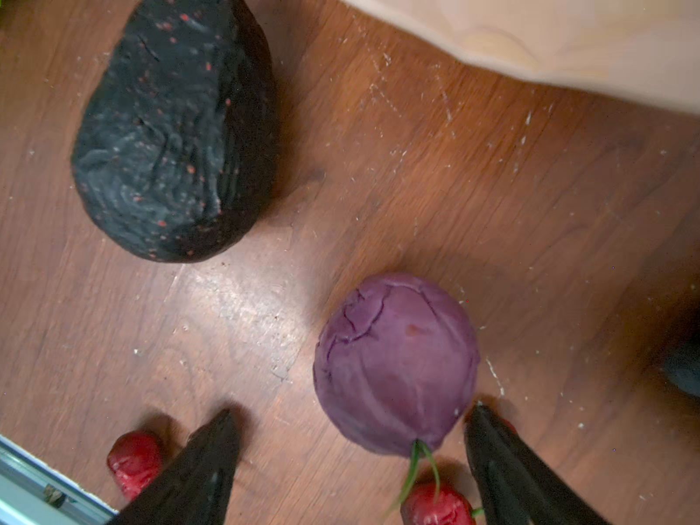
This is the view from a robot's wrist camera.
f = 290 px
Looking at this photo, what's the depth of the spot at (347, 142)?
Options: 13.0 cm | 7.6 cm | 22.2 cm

13.0 cm

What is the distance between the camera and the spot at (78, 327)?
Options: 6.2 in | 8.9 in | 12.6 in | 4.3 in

6.2 in

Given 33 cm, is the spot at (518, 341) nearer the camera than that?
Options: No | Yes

Yes

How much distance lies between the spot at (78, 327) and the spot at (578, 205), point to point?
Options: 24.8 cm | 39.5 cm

24.8 cm

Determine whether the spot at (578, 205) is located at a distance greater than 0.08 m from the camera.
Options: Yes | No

Yes

